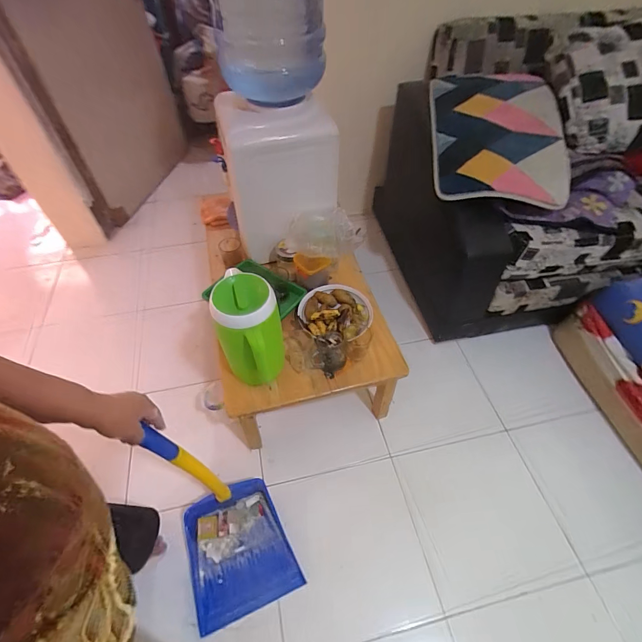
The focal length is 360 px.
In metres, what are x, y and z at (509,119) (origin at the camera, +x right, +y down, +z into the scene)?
(0.563, -0.601, 1.071)

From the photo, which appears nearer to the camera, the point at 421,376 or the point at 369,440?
the point at 369,440

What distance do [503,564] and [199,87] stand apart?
2.31 meters

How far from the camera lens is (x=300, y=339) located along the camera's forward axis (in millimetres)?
1052

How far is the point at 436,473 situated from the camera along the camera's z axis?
3.624ft

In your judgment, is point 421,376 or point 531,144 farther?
point 421,376

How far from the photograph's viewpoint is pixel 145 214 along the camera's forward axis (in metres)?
1.74

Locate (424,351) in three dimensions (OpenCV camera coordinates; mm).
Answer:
(392, 117, 1347)

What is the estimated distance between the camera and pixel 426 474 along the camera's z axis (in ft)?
3.63

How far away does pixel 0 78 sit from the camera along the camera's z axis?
1152mm

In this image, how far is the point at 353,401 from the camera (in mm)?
1172

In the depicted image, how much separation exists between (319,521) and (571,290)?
3.580 feet

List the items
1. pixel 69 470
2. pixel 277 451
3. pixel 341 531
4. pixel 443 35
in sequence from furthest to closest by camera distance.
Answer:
pixel 443 35, pixel 277 451, pixel 341 531, pixel 69 470

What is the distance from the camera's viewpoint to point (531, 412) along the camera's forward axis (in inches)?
46.11

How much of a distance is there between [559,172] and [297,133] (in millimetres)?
747

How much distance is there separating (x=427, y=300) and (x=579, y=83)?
0.75 m

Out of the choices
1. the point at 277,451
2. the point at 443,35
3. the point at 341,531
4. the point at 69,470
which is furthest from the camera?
the point at 443,35

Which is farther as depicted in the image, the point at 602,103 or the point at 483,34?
the point at 483,34

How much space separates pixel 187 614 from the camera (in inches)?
34.28

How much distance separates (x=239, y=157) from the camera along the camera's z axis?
931 mm

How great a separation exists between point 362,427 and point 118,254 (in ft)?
4.37

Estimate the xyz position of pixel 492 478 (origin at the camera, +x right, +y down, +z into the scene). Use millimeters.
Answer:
(521, 478, 1078)

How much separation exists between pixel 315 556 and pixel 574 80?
154.6cm
